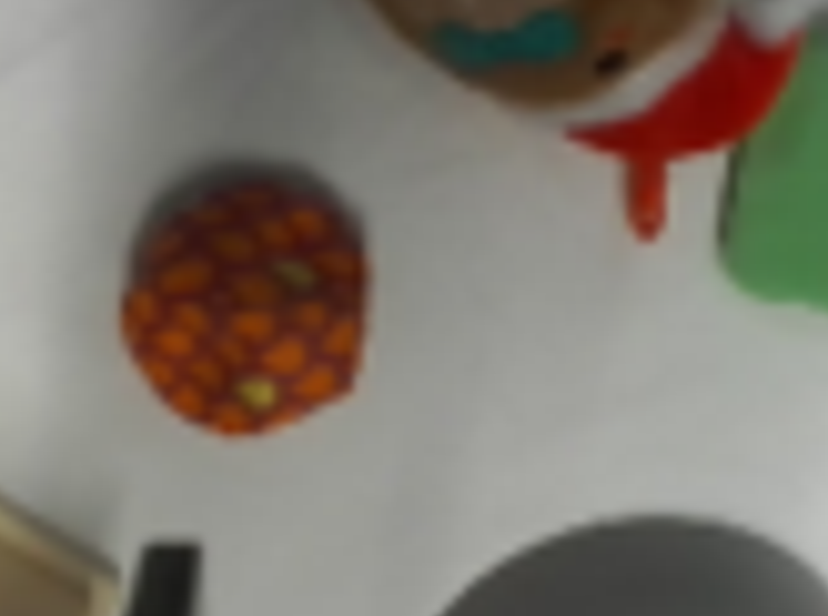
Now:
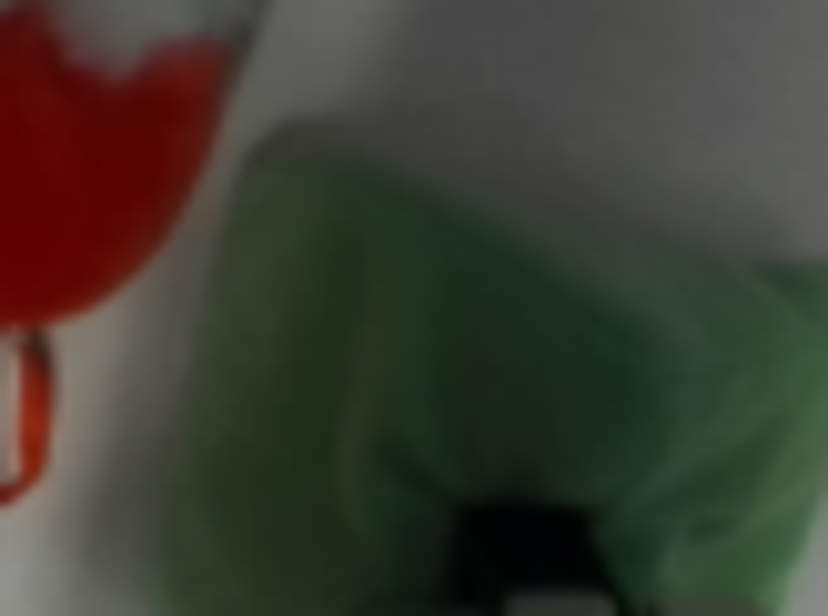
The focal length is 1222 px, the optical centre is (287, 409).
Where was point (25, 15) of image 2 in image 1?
[734, 28]
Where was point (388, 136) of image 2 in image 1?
[818, 13]
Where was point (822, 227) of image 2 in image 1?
out of view
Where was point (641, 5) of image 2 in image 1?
out of view
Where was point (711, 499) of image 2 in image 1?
out of view
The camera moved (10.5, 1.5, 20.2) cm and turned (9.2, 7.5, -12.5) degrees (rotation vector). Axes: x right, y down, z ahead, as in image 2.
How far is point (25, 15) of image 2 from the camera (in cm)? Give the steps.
Same point in image 1: (734, 28)
Lens distortion: small
With the camera's turn undone = (734, 28) rotated by (-9.2, -7.5, 12.5) degrees = (596, 325)
Disparity in x = 596 - 25 = 571 px
Pixels from centre = 596 - 287 = 309 px
Depth = (focal length * move right - pixels from centre * move ahead) / disparity = (1222 * 10.5 - 309 * 20.2) / 571 = (12831 - 6241.8) / 571 = 6589.2 / 571 = 11.5 cm
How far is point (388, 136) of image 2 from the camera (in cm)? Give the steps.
Same point in image 1: (818, 13)
Lens distortion: small
With the camera's turn undone = (818, 13) rotated by (-9.2, -7.5, 12.5) degrees = (671, 330)
Disparity in x = 671 - 388 = 283 px
Pixels from centre = 671 - 287 = 384 px
Depth = (focal length * move right - pixels from centre * move ahead) / disparity = (1222 * 10.5 - 384 * 20.2) / 283 = (12831 - 7756.8) / 283 = 5074.2 / 283 = 17.9 cm
